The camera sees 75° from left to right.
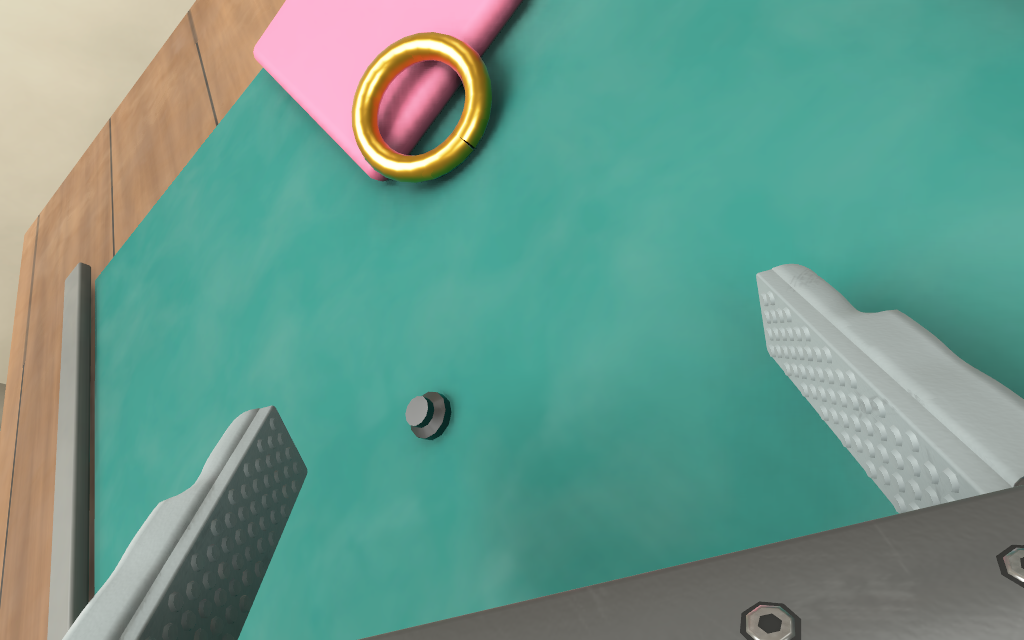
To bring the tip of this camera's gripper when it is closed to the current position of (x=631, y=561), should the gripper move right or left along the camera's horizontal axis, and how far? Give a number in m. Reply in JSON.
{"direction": "right", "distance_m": 0.028}

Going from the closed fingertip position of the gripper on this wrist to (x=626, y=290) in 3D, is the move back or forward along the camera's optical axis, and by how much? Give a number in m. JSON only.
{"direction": "forward", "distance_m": 0.041}

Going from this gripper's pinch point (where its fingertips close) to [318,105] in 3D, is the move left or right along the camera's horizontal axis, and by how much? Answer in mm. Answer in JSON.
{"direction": "left", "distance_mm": 96}

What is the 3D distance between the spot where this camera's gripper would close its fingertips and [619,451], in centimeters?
4.2

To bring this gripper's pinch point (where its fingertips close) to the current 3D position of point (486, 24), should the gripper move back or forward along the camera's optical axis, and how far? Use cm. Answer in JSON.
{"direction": "forward", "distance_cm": 11.7}

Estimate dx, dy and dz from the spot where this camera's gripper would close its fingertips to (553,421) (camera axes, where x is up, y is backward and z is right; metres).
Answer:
(-0.016, -0.041, 0.011)

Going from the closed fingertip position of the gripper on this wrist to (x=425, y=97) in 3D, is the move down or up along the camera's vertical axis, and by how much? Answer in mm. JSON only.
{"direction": "up", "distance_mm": 104}

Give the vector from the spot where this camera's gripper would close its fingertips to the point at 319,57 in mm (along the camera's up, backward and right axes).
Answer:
(149, -192, -101)

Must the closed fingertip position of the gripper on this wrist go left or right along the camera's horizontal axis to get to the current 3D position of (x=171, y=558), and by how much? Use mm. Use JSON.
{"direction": "left", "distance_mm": 58}

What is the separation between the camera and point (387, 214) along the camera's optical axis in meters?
0.281

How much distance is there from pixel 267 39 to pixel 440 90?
0.185 meters

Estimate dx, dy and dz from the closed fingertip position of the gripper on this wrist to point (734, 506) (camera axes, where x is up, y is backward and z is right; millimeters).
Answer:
(-30, -2, 50)

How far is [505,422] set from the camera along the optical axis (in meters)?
0.203

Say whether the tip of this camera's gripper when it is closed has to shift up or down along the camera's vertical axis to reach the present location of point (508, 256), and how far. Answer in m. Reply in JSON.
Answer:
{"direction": "up", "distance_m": 0.035}

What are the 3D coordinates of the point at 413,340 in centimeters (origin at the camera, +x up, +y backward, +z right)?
(-0.7, -24.2, -3.6)

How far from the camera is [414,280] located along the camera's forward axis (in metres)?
0.254

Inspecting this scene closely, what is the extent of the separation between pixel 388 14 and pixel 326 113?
0.180 ft

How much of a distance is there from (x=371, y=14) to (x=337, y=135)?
0.069 meters

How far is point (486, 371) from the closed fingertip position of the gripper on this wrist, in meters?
0.064

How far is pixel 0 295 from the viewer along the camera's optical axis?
5.155 feet
